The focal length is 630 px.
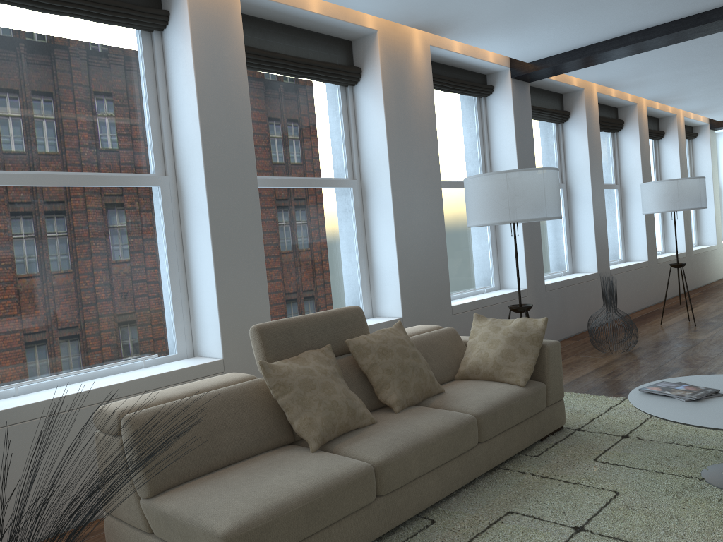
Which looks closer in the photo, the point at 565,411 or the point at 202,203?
the point at 202,203

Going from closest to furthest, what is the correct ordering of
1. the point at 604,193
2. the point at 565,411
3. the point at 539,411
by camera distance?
1. the point at 539,411
2. the point at 565,411
3. the point at 604,193

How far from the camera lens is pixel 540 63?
631 centimetres

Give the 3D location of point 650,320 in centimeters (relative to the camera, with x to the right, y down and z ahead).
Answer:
(369, 64, 799)

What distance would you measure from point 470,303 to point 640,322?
3250mm

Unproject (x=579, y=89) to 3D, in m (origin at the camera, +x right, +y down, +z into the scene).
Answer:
(2.74, -2.29, 7.87)

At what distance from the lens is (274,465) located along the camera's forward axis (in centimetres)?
268

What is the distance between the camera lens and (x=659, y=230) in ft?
35.1

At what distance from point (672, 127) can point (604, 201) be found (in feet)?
11.6

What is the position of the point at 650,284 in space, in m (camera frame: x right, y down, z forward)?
(4.31, 0.21, 9.34)

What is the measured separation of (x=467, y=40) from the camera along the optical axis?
18.0 ft

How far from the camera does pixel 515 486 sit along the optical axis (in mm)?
3155

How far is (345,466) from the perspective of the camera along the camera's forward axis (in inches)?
103

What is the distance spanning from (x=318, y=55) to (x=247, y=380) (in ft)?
9.52

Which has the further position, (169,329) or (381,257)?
(381,257)

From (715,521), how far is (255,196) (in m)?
3.03

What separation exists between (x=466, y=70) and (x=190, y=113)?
11.6 feet

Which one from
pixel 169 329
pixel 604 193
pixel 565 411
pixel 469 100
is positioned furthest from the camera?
pixel 604 193

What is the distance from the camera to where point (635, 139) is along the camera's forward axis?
927 centimetres

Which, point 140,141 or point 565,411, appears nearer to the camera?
point 140,141

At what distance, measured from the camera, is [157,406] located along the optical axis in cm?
270

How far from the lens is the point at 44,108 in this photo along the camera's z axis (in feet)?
11.5

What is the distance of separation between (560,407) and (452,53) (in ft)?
11.4
